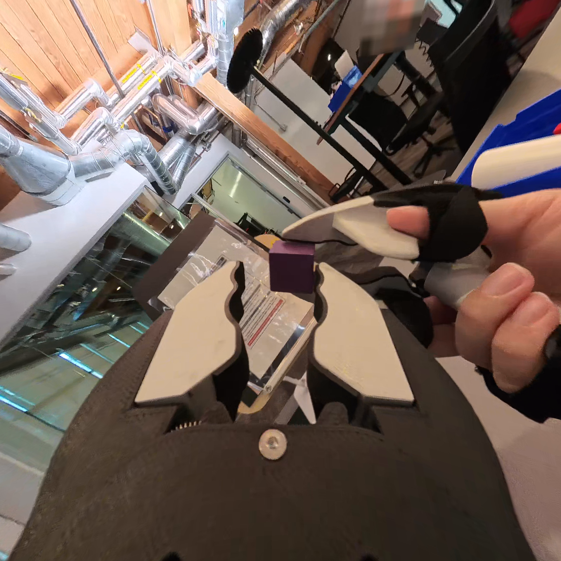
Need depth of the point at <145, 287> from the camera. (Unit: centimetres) 58.7 centimetres
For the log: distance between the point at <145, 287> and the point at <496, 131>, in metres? 0.825 metres
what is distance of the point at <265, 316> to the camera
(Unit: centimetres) 49.6 centimetres
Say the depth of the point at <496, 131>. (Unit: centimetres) 45.6 centimetres
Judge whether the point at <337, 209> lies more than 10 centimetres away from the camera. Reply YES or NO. YES
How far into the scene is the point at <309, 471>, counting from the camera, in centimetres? 4.6 centimetres
